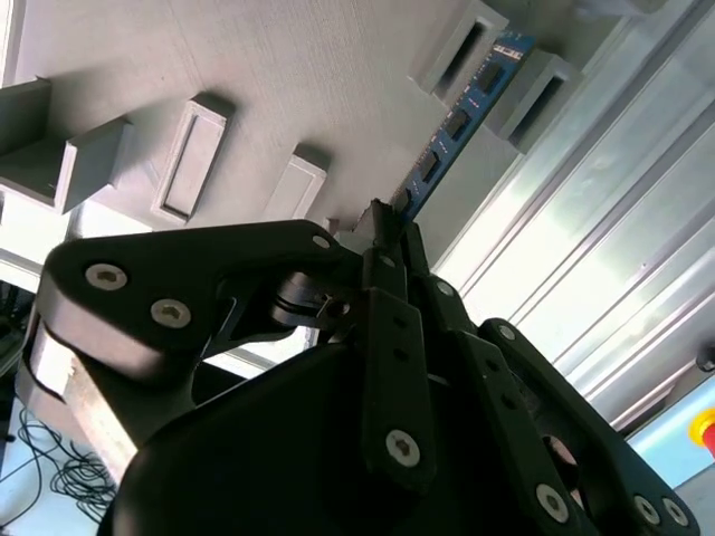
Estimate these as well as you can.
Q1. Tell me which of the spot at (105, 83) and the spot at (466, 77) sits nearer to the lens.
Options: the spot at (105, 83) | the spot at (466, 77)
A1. the spot at (466, 77)

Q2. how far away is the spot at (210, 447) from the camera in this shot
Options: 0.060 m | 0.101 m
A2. 0.060 m

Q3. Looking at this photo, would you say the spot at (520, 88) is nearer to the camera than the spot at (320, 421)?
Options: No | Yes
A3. No

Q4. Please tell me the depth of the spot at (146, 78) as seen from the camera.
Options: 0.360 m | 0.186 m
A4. 0.186 m

